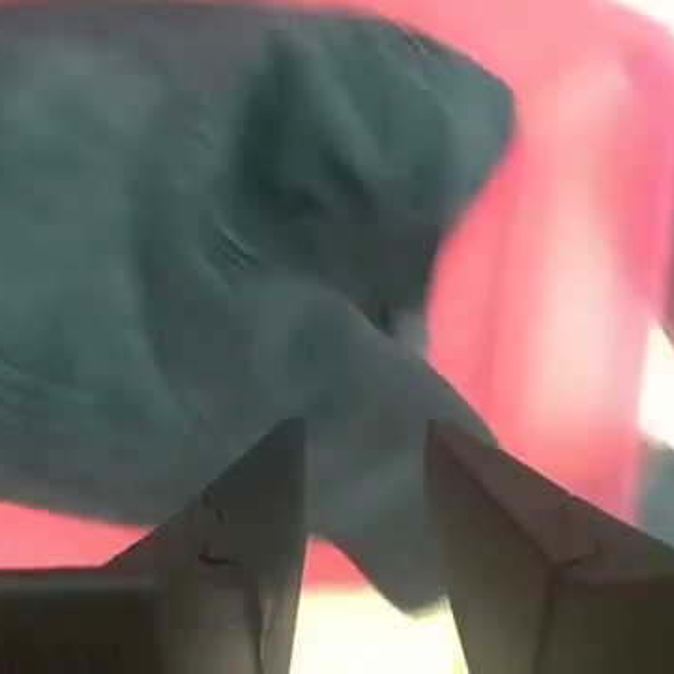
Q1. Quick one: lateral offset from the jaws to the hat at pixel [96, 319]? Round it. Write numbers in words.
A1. left by eight centimetres

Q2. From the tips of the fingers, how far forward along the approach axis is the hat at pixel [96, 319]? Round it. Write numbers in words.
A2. eight centimetres

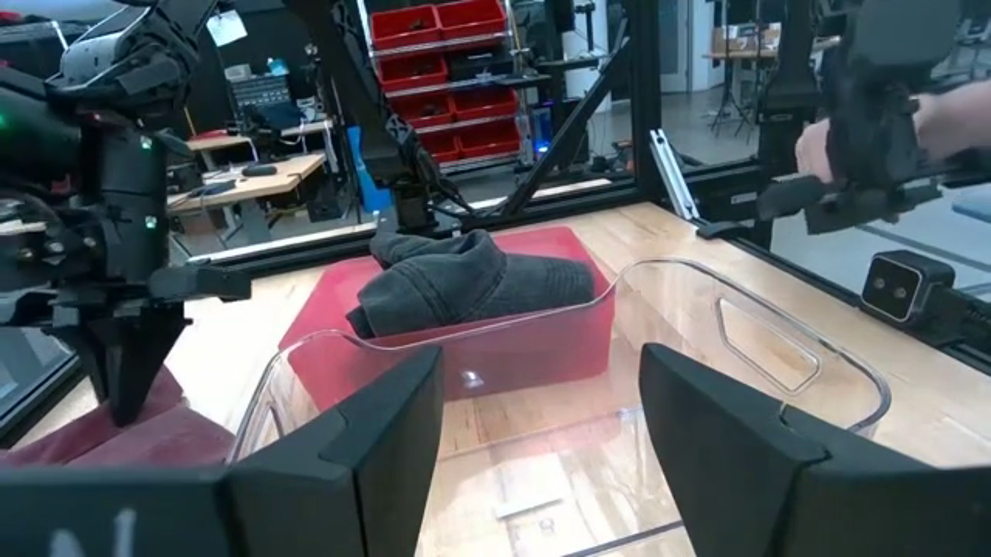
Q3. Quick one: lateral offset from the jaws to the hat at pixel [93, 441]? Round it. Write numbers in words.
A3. left by twenty-nine centimetres

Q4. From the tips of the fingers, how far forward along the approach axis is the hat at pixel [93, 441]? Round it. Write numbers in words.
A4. eighteen centimetres

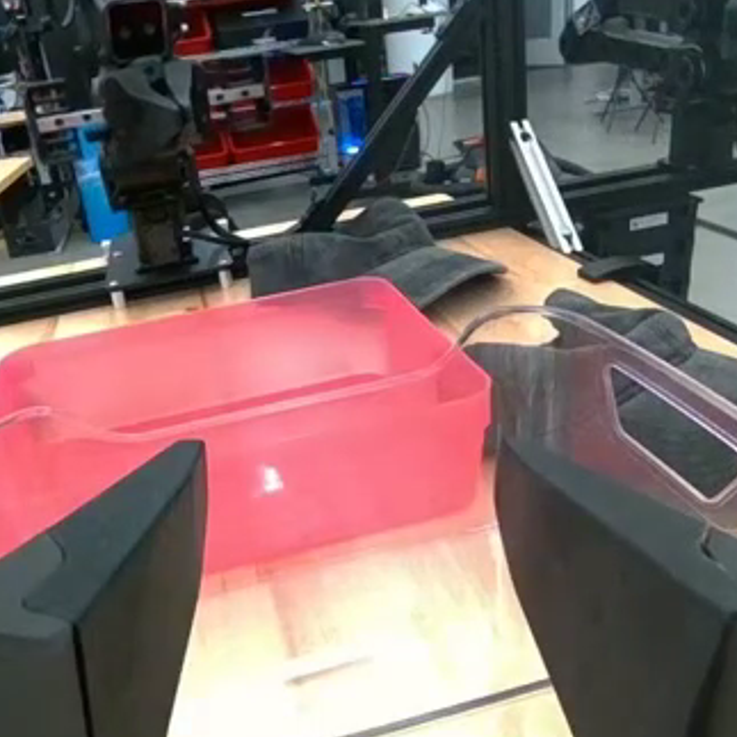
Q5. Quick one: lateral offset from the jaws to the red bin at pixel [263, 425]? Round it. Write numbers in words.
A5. left by two centimetres

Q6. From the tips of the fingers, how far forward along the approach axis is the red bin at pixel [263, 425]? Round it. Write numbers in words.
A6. twenty-one centimetres

